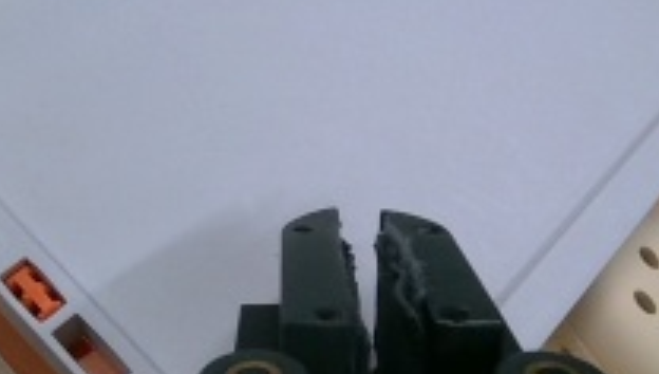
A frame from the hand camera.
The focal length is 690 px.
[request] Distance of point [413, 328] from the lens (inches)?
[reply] About 3.2 in
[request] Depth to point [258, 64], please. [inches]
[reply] About 5.2 in
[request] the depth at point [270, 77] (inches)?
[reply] About 5.2 in
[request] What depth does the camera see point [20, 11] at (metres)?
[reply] About 0.126 m
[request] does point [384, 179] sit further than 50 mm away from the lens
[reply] Yes
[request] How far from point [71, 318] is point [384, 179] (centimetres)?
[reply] About 6.0 cm
